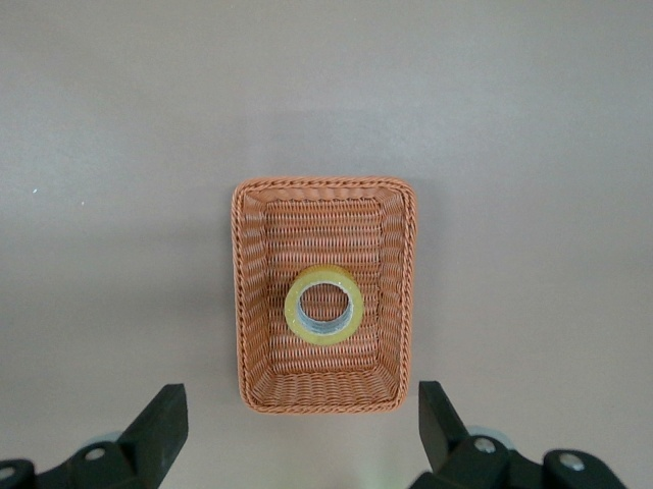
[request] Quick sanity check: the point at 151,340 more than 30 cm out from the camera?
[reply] Yes.
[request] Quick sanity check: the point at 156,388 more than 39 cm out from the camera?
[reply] Yes.
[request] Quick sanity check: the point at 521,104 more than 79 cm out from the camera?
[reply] No.
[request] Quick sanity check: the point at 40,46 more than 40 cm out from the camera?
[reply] Yes.
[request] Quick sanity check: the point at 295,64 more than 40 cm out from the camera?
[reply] Yes.
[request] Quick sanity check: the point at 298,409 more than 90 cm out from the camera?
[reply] No.
